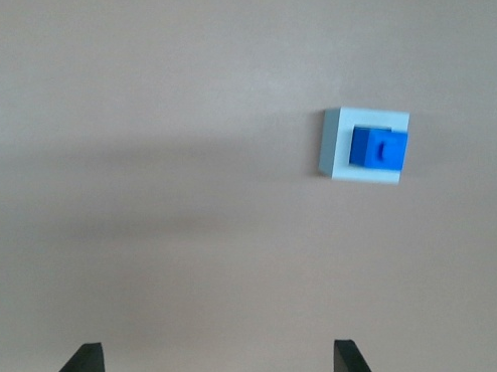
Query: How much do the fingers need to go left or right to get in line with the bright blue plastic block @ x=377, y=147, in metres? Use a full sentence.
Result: The lateral shift required before the jaws line up with the bright blue plastic block @ x=377, y=147 is 0.160 m to the right.
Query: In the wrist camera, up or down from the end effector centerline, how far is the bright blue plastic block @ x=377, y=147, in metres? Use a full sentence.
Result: The vertical component of the bright blue plastic block @ x=377, y=147's offset from the gripper axis, in the wrist image, is 0.083 m up.
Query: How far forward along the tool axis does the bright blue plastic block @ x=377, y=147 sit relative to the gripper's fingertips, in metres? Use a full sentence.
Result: The along-axis distance from the fingertips to the bright blue plastic block @ x=377, y=147 works out to 0.310 m.
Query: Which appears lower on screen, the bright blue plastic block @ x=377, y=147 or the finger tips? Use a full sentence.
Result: In the 2D image, the finger tips appear lower than the bright blue plastic block @ x=377, y=147.
